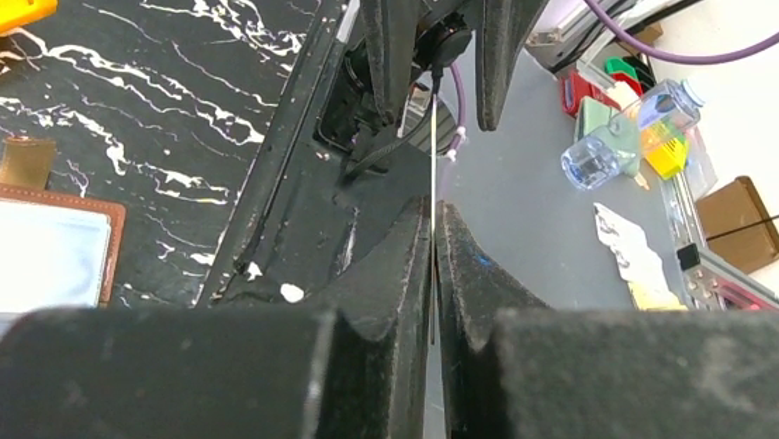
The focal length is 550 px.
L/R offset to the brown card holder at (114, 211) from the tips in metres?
0.183 to the left
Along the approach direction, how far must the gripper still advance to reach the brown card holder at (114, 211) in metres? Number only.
0.088
